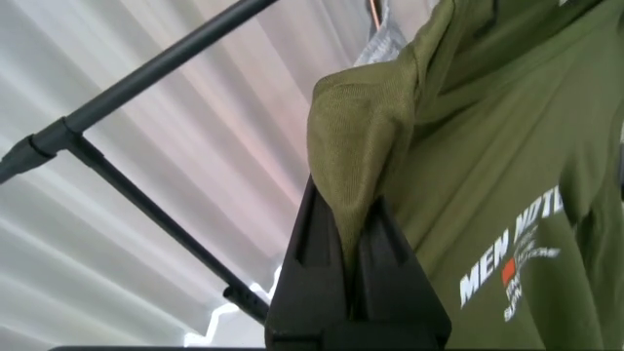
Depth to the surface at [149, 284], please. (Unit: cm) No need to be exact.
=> Approximately 137 centimeters
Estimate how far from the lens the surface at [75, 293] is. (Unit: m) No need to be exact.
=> Approximately 1.23 meters
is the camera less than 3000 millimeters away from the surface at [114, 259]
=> Yes
